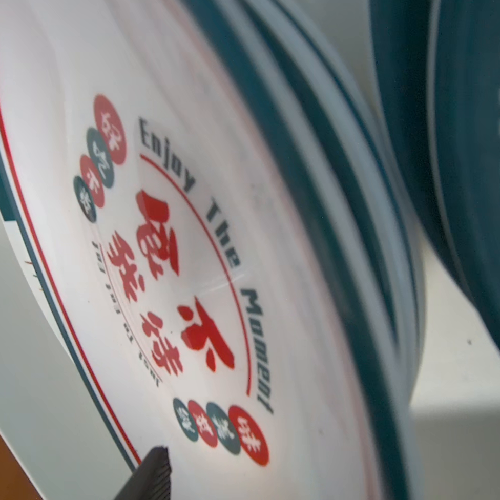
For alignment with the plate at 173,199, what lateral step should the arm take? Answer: I'd say 2.0 cm to the left.
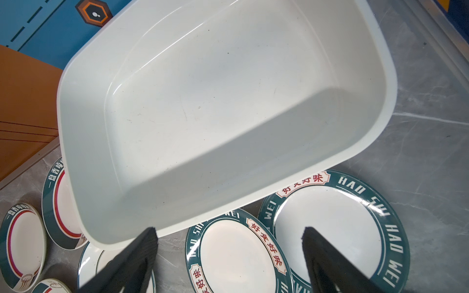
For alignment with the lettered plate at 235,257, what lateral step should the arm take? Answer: I'd say 1.2 cm to the right.
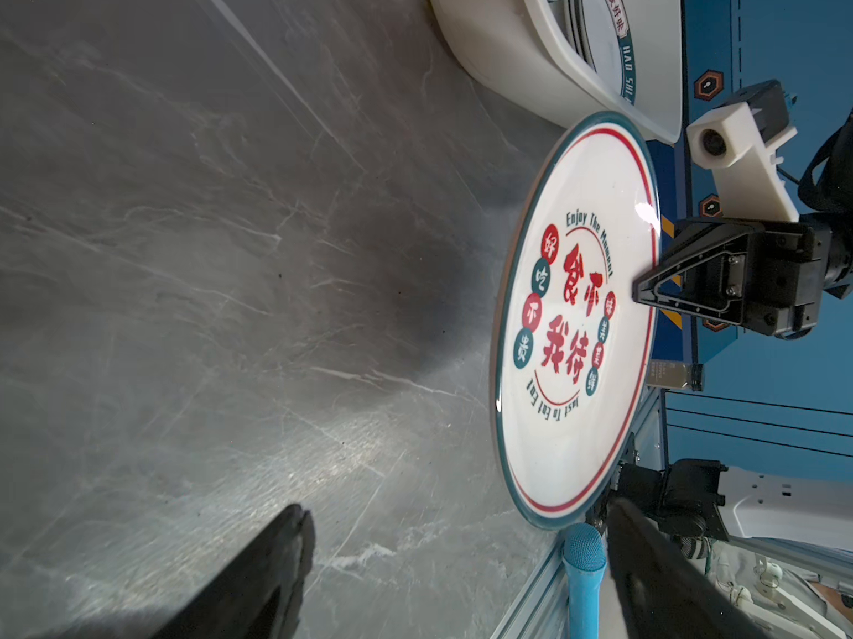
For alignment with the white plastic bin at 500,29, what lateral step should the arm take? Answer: I'd say 3.0 cm to the right.
